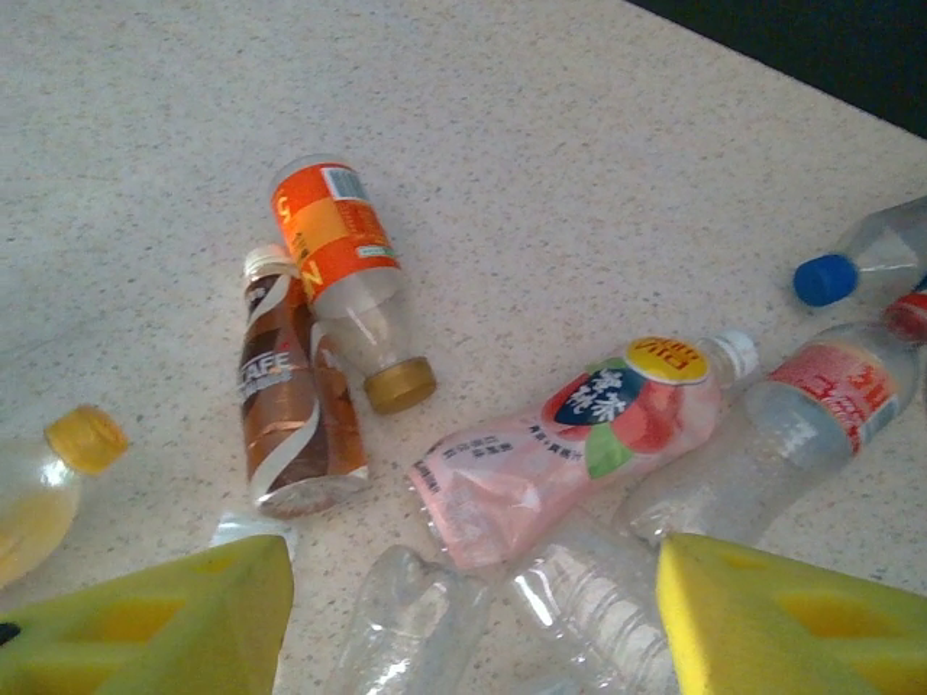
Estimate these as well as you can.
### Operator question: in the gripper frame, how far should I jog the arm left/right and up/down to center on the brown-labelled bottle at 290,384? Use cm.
left by 9.1 cm; down by 7.0 cm

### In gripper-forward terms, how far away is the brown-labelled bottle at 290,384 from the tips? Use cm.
18.3 cm

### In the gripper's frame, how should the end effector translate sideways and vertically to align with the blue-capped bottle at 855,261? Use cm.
right by 24.4 cm; down by 3.3 cm

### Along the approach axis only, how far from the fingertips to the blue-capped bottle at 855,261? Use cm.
27.8 cm

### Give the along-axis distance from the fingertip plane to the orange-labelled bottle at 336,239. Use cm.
24.7 cm

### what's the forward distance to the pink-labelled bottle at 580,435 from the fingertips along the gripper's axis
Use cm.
16.6 cm

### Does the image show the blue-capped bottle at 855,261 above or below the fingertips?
above

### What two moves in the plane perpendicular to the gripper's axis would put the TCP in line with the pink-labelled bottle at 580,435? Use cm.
right by 5.4 cm; down by 8.8 cm

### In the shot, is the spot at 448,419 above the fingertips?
yes

